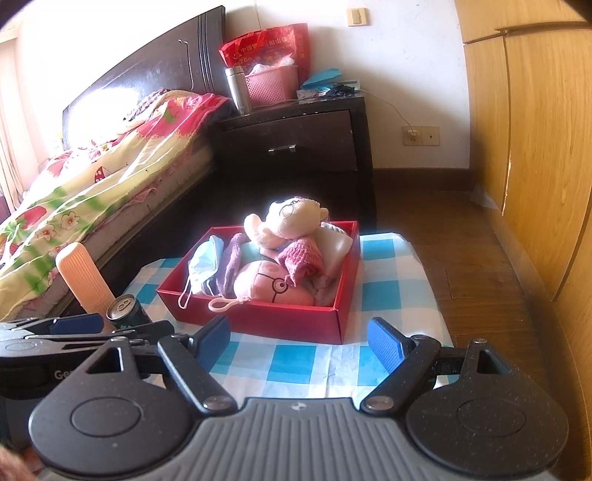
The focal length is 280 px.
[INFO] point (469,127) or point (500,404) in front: point (500,404)
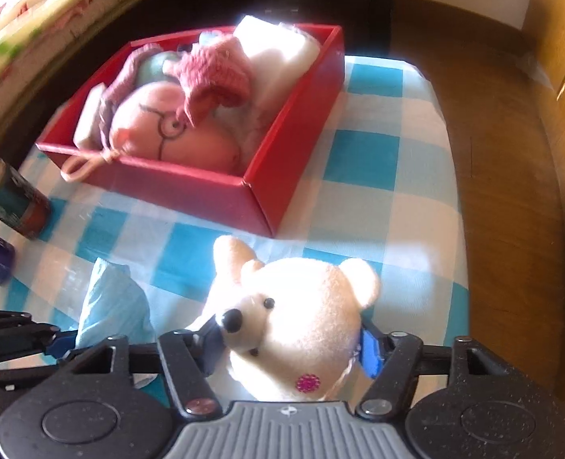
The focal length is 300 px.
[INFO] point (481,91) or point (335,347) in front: point (335,347)
